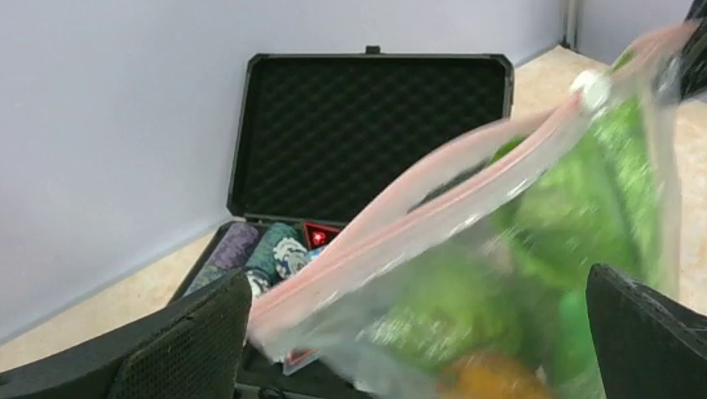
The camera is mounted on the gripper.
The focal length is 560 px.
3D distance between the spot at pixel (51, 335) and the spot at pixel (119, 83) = 30.7cm
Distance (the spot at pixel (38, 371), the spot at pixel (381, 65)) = 62.4cm
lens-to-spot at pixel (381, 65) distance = 67.8cm
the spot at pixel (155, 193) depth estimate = 75.0cm
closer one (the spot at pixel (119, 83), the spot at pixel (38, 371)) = the spot at pixel (38, 371)
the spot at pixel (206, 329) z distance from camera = 12.0cm
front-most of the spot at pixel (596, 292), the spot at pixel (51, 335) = the spot at pixel (596, 292)
